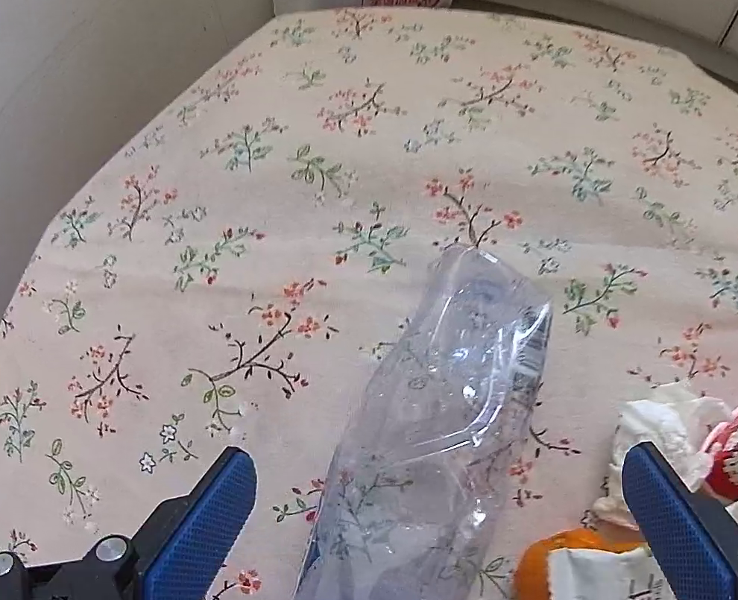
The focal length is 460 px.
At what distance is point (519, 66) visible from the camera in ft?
0.945

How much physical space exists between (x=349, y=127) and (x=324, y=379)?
154mm

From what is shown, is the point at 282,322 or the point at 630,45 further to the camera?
the point at 630,45

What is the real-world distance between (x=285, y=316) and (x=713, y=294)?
22.7 centimetres

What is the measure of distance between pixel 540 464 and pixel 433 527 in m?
0.067

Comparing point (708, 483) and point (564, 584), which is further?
point (708, 483)

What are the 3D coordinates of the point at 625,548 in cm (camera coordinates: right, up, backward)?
(9.6, -9.7, -13.8)

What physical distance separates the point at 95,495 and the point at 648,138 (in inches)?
15.25

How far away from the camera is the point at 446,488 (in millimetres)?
138

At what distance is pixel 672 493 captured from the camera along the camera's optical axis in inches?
2.91

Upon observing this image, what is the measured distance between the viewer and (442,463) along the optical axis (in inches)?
5.54

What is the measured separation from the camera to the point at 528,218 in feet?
0.749

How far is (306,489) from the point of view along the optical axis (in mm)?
180

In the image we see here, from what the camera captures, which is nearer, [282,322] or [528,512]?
[528,512]

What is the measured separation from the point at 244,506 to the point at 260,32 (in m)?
0.364

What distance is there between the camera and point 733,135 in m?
0.257

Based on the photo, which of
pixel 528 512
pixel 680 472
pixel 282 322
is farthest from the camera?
pixel 282 322

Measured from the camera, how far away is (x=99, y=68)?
0.378m

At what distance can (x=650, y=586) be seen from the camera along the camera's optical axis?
0.118m

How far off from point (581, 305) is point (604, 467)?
79mm

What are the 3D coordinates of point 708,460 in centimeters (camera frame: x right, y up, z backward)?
(13.3, -6.4, -13.8)

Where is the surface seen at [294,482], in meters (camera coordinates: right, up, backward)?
(-0.033, -0.076, -0.181)

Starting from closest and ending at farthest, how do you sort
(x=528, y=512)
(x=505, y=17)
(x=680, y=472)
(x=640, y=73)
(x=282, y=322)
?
(x=680, y=472) < (x=528, y=512) < (x=282, y=322) < (x=640, y=73) < (x=505, y=17)
